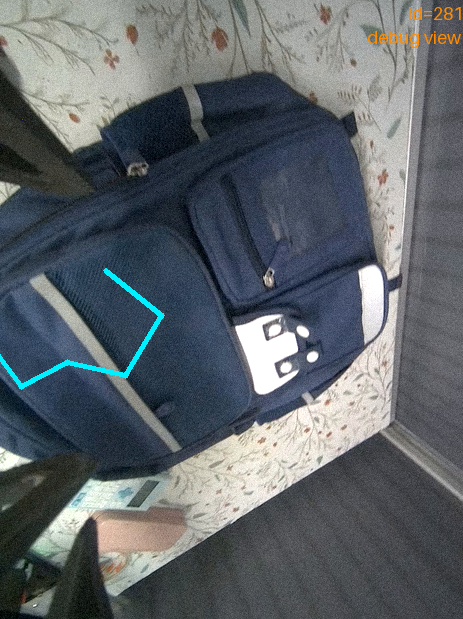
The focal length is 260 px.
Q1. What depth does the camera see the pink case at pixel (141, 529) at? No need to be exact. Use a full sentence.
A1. The camera is separated from the pink case at pixel (141, 529) by 419 mm.

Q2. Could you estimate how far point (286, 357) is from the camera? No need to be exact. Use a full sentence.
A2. The camera's distance to point (286, 357) comes out to 308 mm.

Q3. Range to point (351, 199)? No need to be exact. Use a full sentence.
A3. The distance between the lens and point (351, 199) is 266 mm.

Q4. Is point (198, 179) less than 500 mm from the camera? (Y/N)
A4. Y

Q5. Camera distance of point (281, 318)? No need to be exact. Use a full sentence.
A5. Along the camera's viewing axis, point (281, 318) is 279 mm out.

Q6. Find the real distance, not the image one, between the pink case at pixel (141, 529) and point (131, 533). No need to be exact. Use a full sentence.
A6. Going straight from the pink case at pixel (141, 529) to point (131, 533) covers 15 mm.

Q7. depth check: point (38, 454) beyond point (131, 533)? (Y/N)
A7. N

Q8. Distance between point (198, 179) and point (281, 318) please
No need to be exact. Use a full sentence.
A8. The distance of point (198, 179) from point (281, 318) is about 152 mm.

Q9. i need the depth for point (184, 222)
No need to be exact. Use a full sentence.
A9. From the lens, point (184, 222) is about 214 mm away.

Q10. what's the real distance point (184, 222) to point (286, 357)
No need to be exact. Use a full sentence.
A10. A string stretched from point (184, 222) to point (286, 357) would measure 186 mm.

